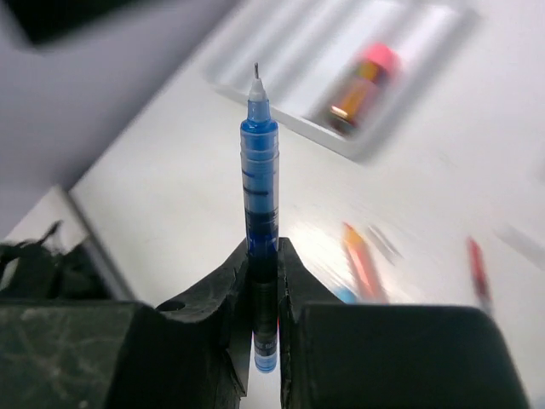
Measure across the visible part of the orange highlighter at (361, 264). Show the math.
Actual size ≈ 2.4 cm
Opposite edges: (352, 268), (372, 260)
Apparent size = sqrt((372 - 352)^2 + (268 - 260)^2) = 22 px
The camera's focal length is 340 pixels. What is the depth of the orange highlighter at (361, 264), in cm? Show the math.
Depth = focal length * actual size / apparent size = 340 * 2.4 / 22 = 37.1 cm
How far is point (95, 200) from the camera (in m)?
0.609
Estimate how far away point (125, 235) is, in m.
0.536
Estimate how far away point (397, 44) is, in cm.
47.5
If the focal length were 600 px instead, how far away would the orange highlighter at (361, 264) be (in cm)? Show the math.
Depth = focal length * actual size / apparent size = 600 * 2.4 / 22 = 65.5 cm
